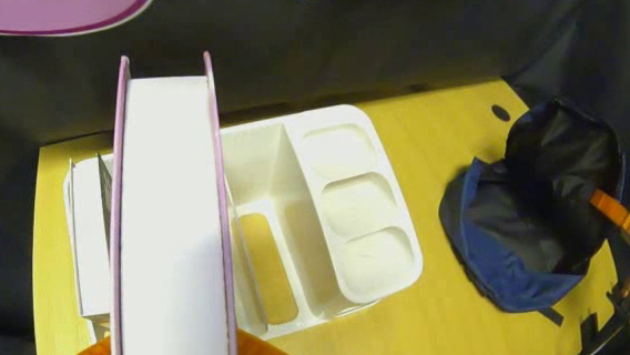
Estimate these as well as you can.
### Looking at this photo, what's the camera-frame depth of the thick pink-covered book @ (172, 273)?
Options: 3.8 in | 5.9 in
3.8 in

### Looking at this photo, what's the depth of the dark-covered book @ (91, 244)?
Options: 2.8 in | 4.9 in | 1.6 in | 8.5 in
8.5 in

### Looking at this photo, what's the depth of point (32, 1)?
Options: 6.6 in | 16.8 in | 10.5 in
6.6 in

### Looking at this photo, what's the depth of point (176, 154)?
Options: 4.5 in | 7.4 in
4.5 in

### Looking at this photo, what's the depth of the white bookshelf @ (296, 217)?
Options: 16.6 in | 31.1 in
16.6 in

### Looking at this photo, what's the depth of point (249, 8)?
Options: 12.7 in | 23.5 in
12.7 in

